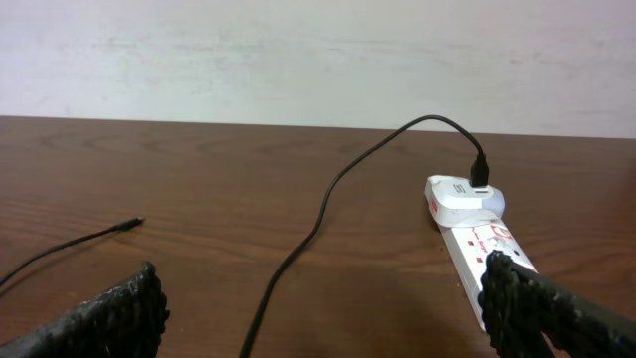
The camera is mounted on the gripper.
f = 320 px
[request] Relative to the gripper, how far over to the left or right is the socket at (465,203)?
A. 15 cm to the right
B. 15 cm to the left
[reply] A.
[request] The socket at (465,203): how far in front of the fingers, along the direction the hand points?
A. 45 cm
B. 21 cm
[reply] B.
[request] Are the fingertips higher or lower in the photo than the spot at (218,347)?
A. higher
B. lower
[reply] A.
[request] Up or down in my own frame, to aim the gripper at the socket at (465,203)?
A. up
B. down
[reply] B.
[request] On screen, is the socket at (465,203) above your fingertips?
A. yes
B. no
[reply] A.
